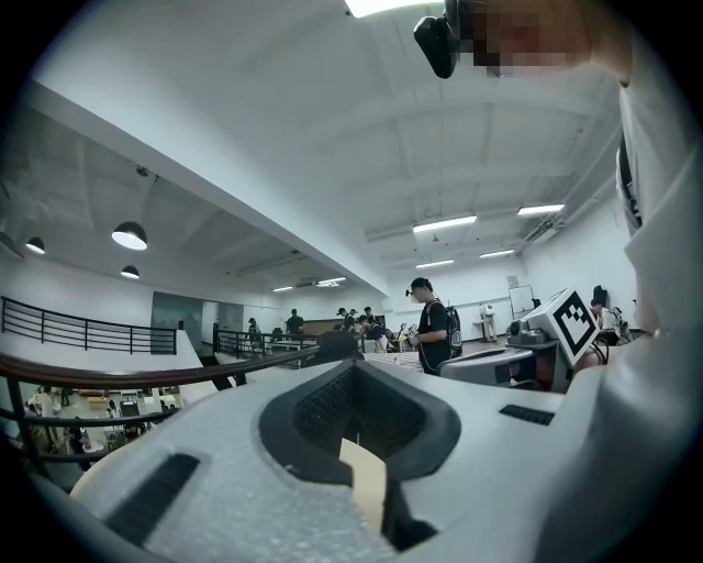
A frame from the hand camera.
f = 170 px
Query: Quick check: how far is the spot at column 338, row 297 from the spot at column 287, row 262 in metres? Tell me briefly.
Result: Roughly 2.27 m in a straight line.
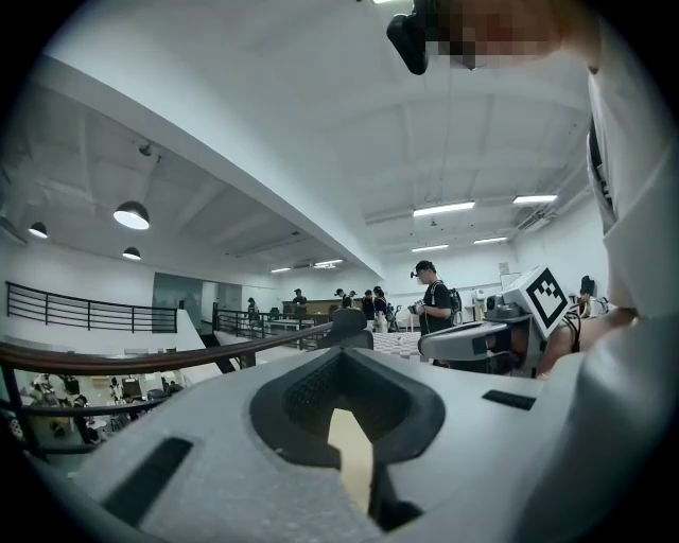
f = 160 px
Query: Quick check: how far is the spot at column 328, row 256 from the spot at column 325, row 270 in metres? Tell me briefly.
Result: Roughly 0.65 m in a straight line.
